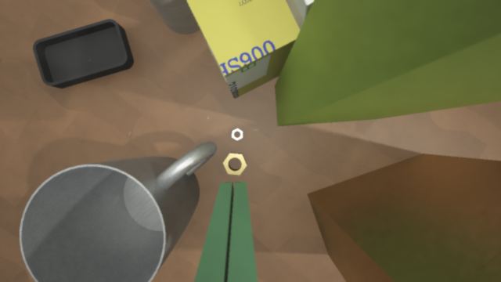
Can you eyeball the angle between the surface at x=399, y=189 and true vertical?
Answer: 0 deg.
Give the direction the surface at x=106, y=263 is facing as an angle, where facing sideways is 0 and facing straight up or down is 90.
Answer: 1 deg.
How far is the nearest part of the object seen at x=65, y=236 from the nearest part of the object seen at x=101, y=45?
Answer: 8.8 centimetres.
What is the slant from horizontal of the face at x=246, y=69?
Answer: 90 deg.
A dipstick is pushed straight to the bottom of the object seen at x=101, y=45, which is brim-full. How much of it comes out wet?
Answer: 0.8 centimetres.
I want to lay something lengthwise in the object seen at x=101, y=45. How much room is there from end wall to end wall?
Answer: 7.6 centimetres.
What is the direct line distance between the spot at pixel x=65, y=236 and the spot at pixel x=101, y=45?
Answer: 16.7 centimetres.
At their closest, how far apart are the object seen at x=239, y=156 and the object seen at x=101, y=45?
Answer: 12.7 centimetres.
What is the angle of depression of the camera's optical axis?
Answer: 89 deg.
